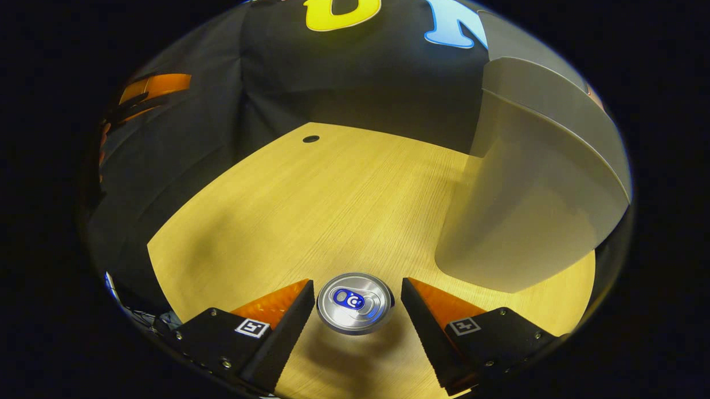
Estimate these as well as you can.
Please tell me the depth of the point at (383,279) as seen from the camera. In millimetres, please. around 221 mm
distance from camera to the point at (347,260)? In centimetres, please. around 24.6 cm
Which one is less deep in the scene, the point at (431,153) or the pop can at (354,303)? the pop can at (354,303)
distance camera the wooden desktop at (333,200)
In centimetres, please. around 33.5 cm
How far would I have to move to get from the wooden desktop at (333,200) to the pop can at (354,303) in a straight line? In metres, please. around 0.245 m
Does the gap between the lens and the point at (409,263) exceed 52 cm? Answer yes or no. no
